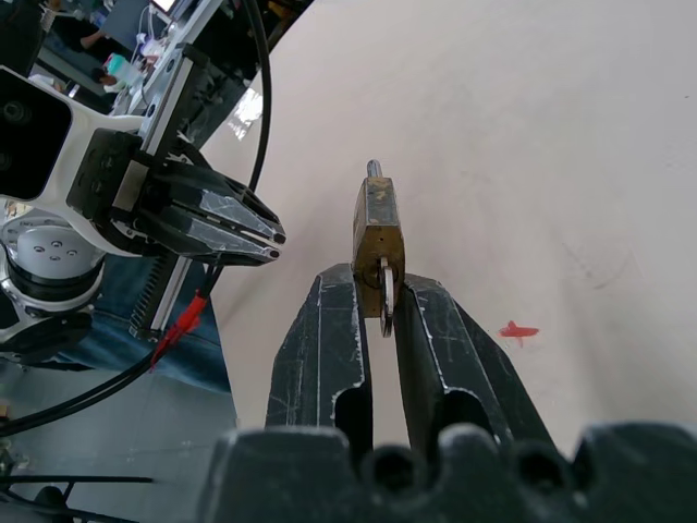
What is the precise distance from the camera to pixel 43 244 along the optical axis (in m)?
0.274

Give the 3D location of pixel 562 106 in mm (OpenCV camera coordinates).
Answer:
(114, -81, 226)

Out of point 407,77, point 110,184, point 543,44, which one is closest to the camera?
point 110,184

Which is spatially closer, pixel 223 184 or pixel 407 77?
pixel 223 184

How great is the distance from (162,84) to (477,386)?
0.166 meters

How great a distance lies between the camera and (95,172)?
0.535 feet

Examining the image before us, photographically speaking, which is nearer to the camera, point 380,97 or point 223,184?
point 223,184

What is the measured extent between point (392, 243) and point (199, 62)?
5.09 inches

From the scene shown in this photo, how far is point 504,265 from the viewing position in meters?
0.206

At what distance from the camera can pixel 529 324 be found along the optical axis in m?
0.186

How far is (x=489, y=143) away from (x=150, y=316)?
0.200m

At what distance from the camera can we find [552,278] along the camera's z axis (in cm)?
18.8

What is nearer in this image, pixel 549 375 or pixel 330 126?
pixel 549 375

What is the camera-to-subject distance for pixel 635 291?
16.3cm

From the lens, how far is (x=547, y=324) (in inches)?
7.16

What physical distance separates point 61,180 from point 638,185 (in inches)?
9.04

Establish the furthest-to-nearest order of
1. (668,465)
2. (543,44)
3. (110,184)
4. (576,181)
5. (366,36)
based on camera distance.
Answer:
(366,36)
(543,44)
(576,181)
(110,184)
(668,465)

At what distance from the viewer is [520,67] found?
26.3cm

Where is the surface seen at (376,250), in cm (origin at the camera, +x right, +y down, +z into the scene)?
(0.7, -0.2, 9.1)

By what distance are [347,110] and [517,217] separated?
0.734ft

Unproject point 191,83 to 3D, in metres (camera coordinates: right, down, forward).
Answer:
(-0.061, -0.071, 0.172)

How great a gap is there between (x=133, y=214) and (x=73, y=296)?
189 millimetres

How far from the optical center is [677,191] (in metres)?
0.168
